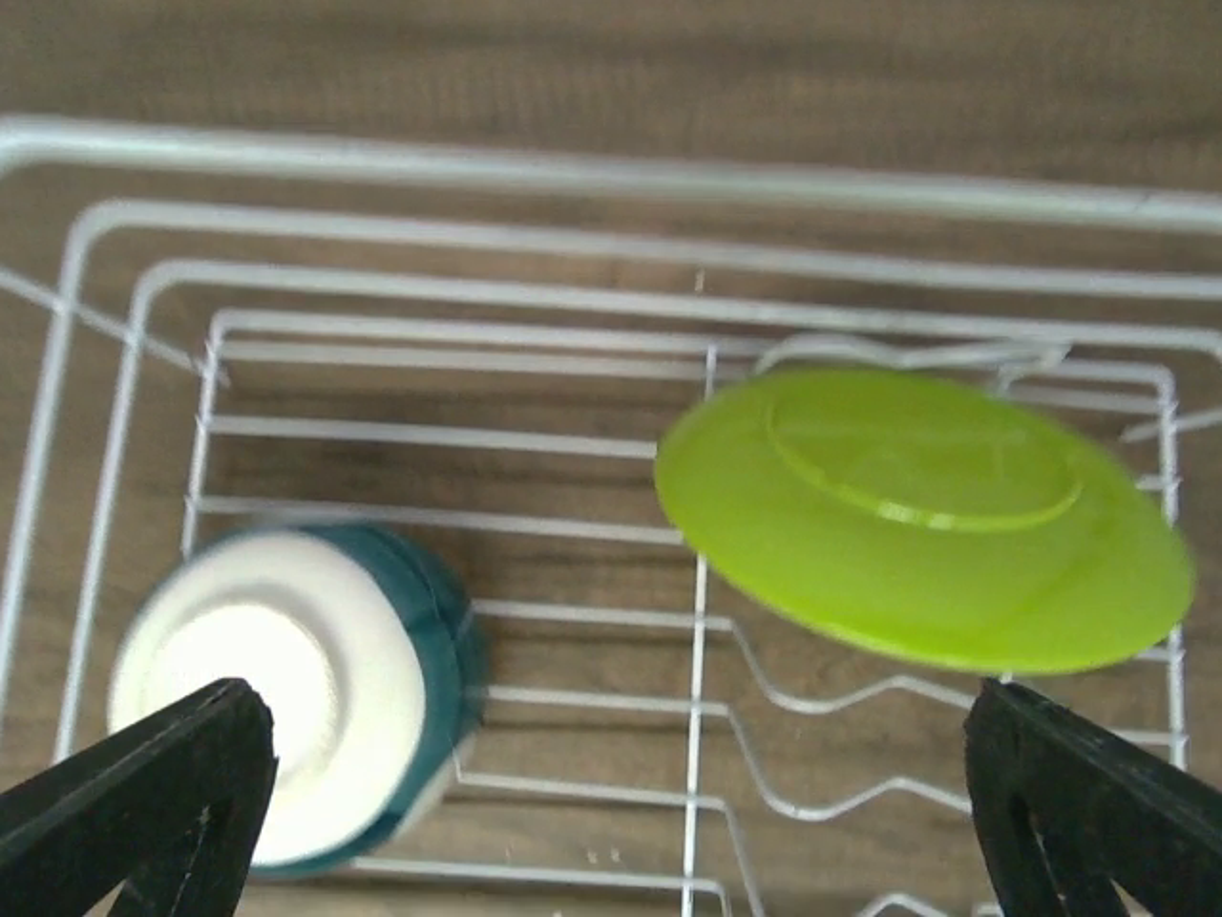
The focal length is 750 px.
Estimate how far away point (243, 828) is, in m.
0.088
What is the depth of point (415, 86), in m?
0.320
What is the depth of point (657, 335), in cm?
30.4
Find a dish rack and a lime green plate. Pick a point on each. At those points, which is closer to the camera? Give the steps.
Dish rack: at (371, 348), depth ≈ 30.2 cm
Lime green plate: at (909, 514), depth ≈ 18.4 cm
Compare the depths: 18.4 < 30.2
Answer: lime green plate
